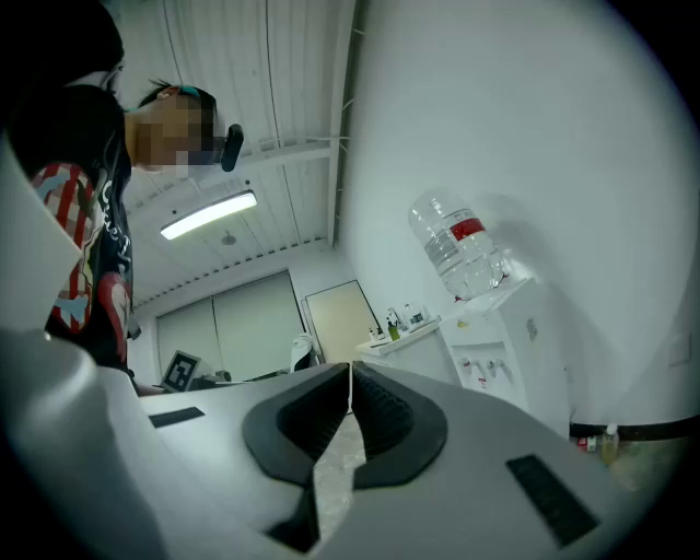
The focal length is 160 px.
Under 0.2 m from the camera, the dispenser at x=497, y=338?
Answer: no
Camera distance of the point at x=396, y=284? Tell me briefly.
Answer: The point at x=396, y=284 sits about 1.53 m away.
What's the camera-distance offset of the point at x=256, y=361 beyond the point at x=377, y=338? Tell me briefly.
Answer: by 0.58 m
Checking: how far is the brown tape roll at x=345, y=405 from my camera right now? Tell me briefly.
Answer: This photo doesn't show any brown tape roll.
